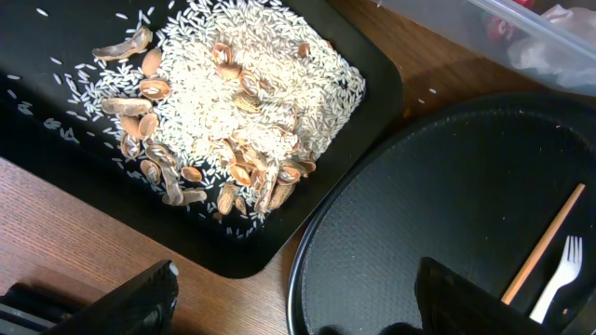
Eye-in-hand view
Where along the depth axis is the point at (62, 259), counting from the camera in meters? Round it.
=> About 0.24 metres.
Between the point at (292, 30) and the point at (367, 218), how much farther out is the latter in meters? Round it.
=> About 0.06 metres.
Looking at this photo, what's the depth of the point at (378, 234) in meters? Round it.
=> About 0.27 metres.
